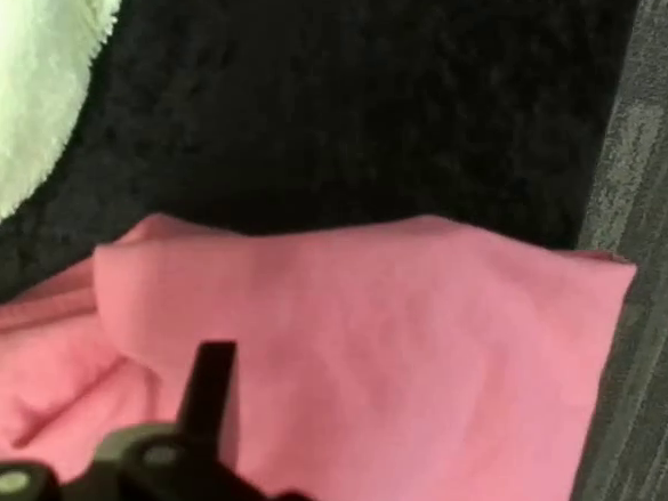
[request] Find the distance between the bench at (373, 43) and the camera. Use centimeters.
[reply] About 24.1 cm.
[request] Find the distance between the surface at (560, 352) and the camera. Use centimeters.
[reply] About 24.6 cm.
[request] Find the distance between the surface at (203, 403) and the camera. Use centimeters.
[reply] About 13.2 cm.
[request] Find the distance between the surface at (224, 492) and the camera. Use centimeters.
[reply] About 10.5 cm.
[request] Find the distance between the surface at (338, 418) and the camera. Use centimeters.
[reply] About 21.3 cm.
